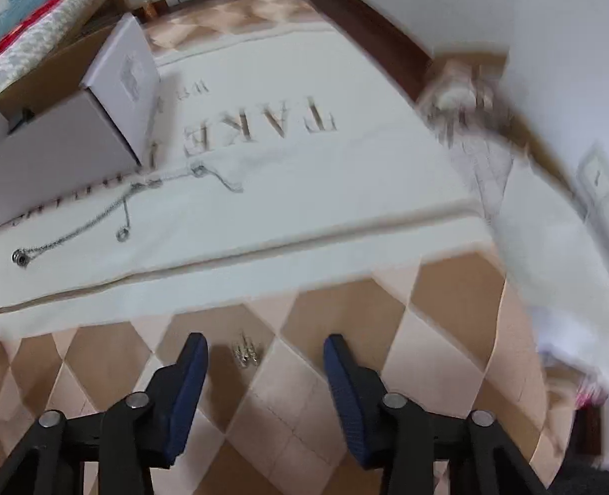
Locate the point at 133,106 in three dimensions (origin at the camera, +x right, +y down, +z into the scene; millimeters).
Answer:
(-107, -94, 161)

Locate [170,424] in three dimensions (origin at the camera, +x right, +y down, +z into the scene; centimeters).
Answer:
(-3.4, 4.6, 6.5)

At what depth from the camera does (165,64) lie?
9.19 inches

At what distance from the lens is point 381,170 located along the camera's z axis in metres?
0.164

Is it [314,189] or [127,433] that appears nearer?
[127,433]

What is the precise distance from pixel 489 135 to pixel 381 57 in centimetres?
60.6

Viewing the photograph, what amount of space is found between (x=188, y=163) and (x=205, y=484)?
173 millimetres

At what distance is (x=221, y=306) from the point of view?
0.135 meters

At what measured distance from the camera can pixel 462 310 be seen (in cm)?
13.0

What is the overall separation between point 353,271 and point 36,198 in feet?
0.727

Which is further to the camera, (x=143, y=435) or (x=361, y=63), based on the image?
(x=361, y=63)

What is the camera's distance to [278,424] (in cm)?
11.2

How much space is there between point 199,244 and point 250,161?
0.187 feet

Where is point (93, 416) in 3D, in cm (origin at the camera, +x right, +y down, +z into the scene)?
(-5.9, 4.8, 6.2)

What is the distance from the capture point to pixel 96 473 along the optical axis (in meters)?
0.097

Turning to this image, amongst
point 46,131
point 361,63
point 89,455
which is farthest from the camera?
point 361,63

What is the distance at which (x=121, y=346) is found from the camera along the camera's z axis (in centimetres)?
12.6

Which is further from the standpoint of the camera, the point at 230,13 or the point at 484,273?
the point at 230,13

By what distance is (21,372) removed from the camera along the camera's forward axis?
0.382 feet

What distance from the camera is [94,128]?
134mm

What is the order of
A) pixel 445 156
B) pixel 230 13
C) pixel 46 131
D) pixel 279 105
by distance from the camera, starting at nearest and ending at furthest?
pixel 46 131, pixel 445 156, pixel 279 105, pixel 230 13

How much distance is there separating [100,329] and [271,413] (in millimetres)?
98

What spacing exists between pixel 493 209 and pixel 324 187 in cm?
40.2
